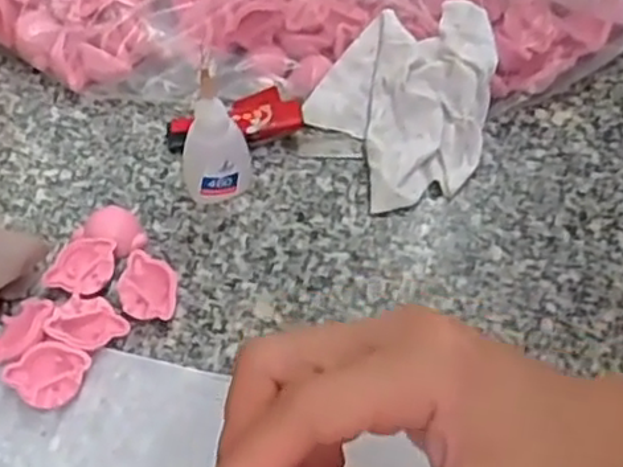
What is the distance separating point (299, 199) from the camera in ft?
1.438

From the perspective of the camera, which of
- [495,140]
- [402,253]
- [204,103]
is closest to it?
[204,103]

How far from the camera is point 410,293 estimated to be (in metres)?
0.410

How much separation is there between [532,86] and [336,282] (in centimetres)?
16.2

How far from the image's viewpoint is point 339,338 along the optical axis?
243 millimetres

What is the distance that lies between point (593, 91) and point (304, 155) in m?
0.174

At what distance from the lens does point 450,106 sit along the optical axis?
446mm

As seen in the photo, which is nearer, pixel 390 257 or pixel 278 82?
pixel 390 257

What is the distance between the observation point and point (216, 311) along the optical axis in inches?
15.79

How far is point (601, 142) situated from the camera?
46.6 centimetres

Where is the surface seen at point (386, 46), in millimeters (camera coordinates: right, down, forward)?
(41, -102, 450)

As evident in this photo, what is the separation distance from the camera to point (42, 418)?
0.366m

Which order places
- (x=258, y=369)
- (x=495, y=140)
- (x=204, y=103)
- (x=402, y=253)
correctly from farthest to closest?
1. (x=495, y=140)
2. (x=402, y=253)
3. (x=204, y=103)
4. (x=258, y=369)

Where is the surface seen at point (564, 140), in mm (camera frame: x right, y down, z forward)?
(140, -52, 465)

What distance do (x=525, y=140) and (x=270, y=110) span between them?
5.65 inches

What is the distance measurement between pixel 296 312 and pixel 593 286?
0.479 ft

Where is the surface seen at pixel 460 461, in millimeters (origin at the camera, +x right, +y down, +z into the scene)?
(38, 58, 216)

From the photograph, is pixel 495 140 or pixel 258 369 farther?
pixel 495 140

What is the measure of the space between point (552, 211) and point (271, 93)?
16.4 cm

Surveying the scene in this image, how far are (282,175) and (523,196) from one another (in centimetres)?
12.8

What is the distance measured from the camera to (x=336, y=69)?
0.460 metres

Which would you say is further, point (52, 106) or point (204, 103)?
point (52, 106)

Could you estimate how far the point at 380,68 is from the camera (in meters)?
0.450
